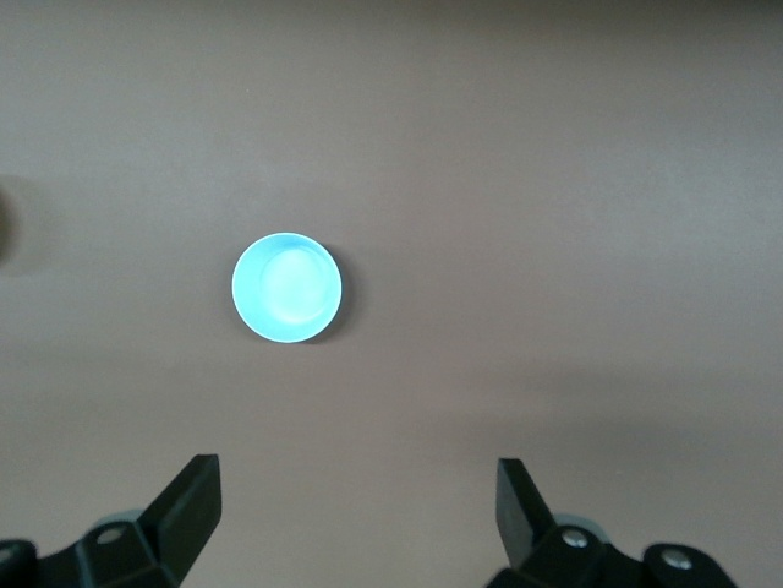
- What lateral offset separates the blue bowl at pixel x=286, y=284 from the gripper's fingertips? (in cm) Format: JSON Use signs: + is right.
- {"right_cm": -11.2}
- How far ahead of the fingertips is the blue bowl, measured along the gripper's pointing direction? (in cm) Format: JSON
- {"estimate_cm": 39.9}
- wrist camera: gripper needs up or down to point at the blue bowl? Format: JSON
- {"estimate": "up"}
